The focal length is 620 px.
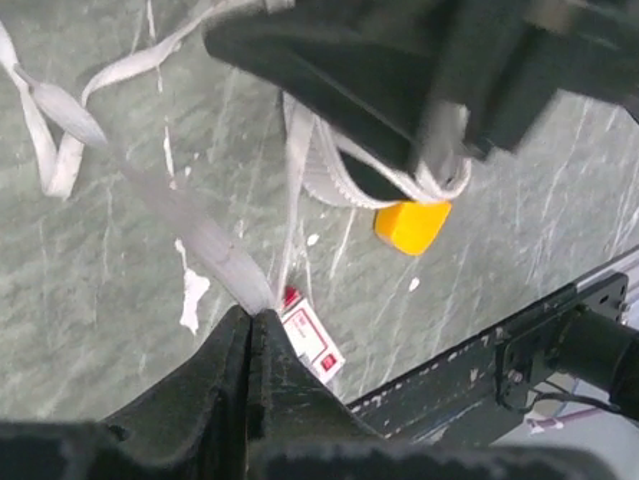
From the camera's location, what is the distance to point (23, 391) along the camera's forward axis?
287 millimetres

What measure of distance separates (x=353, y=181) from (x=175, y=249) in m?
0.097

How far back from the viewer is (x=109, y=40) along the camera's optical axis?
26.4 cm

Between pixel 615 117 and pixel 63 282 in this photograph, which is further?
pixel 615 117

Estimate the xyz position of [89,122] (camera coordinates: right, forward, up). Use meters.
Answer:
(-0.102, 0.269, 0.052)

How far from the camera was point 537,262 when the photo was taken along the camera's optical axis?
0.546 meters

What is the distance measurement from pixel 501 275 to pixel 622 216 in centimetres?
18.6

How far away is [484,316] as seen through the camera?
0.520 m

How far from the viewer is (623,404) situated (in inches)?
20.81

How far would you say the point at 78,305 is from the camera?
29.1 cm

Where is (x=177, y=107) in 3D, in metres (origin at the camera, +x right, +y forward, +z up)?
(-0.068, 0.293, 0.064)

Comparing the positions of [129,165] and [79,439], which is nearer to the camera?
[79,439]

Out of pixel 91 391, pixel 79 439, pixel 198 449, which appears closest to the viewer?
pixel 79 439

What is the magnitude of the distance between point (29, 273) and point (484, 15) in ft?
0.748

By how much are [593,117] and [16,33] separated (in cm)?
45.7

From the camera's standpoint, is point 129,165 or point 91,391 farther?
point 91,391

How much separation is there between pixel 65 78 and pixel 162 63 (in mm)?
46

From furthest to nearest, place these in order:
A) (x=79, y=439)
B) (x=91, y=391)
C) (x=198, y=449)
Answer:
(x=91, y=391)
(x=198, y=449)
(x=79, y=439)

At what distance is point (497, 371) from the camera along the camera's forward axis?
54.9 centimetres

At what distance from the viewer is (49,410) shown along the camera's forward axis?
298mm

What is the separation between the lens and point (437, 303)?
18.61 inches

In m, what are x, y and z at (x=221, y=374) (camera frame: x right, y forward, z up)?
(-0.015, 0.096, -0.021)

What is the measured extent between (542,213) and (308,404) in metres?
0.480
